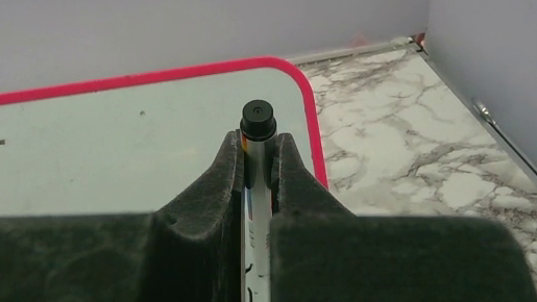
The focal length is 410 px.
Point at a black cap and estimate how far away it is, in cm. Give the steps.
Location: (257, 124)
Opposite edges: (258, 100), (258, 141)
Apparent size = 141 - 100 = 41 px
Physical size: about 1.2 cm
Distance from the camera = focal length * physical size / apparent size = 410 * 1.2 / 41 = 12.0 cm
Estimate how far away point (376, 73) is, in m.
0.600
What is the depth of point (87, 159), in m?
0.201
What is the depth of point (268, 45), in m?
0.643
